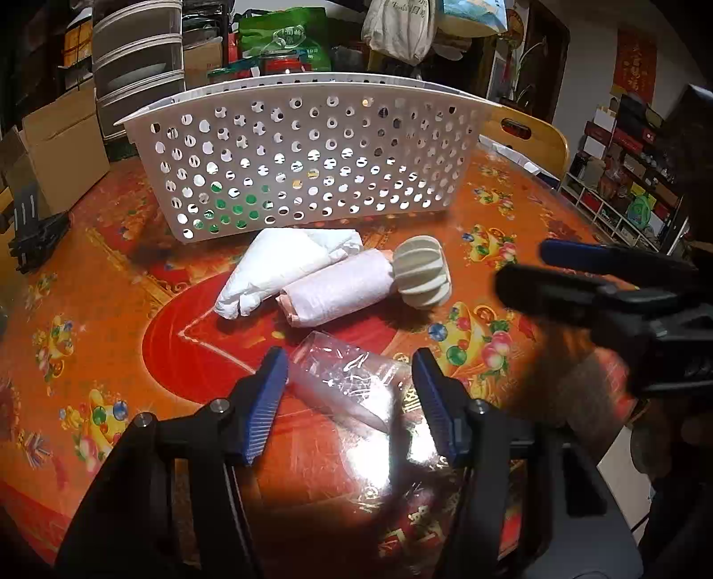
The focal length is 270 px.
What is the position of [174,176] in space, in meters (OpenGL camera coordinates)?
(-0.121, 0.072, -0.151)

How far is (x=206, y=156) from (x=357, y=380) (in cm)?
16.5

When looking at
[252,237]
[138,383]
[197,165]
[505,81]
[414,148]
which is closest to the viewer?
[138,383]

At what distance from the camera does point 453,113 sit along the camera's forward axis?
0.169m

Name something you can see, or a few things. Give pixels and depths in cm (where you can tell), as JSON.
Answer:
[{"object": "white perforated basket", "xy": [303, 152], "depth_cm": 16.7}, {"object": "crumpled clear plastic bag", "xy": [352, 383]}, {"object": "round table", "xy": [112, 312]}, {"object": "folded white cloth", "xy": [285, 267], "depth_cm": 16.4}, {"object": "rolled pink cloth", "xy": [339, 290], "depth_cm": 15.1}, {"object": "cardboard box", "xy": [58, 152]}]

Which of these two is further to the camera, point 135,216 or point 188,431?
point 135,216

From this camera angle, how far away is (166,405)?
0.118m

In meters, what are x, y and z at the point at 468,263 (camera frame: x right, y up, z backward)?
(0.100, 0.014, -0.216)

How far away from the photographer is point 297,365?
0.472 feet

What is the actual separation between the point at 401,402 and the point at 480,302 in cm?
10.0

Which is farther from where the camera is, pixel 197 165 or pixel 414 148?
pixel 414 148

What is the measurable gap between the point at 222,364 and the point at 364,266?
0.102 metres

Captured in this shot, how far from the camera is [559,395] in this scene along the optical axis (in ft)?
0.431

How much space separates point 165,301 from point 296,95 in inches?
6.56

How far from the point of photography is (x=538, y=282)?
0.280ft

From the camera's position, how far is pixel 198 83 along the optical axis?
680mm

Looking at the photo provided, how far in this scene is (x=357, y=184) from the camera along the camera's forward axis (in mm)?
201

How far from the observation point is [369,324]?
16.9 cm
